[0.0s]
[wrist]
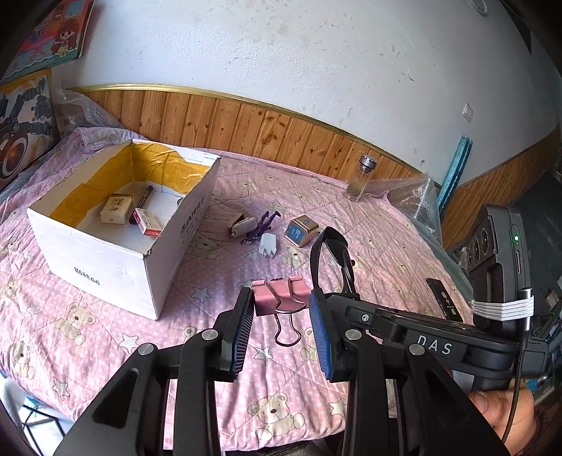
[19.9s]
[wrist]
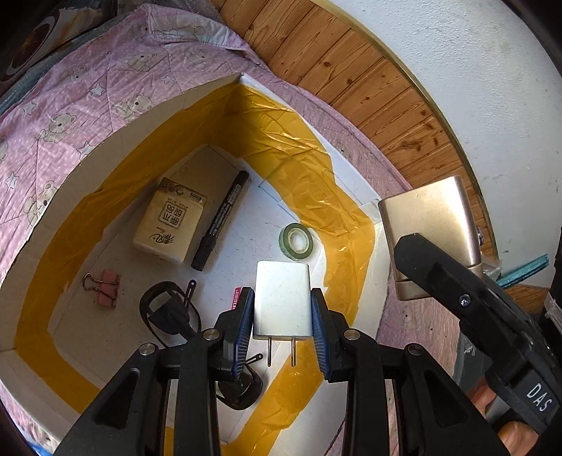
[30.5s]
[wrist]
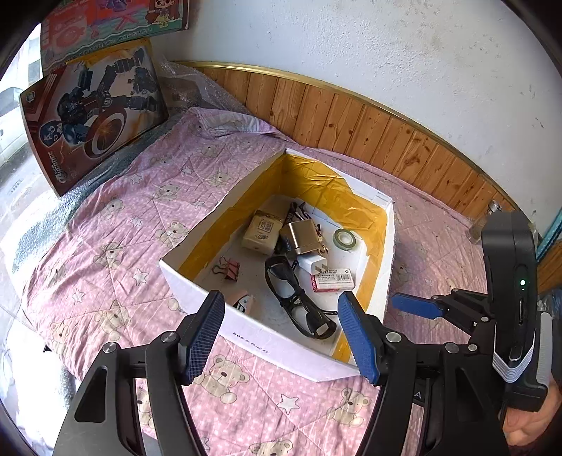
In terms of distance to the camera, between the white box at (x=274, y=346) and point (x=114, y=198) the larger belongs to point (x=114, y=198).
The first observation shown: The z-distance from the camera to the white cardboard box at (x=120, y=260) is 166 mm.
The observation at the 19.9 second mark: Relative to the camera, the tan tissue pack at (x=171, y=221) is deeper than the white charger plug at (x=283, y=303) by 74 mm.
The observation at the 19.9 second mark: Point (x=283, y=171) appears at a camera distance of 239 mm.
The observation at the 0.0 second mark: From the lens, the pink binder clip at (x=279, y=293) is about 122 mm away.
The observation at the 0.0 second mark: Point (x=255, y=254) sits 397 mm from the camera.
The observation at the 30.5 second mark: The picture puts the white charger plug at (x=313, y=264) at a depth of 325 mm.
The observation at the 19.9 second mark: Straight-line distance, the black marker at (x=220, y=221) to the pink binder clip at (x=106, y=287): 137 mm.
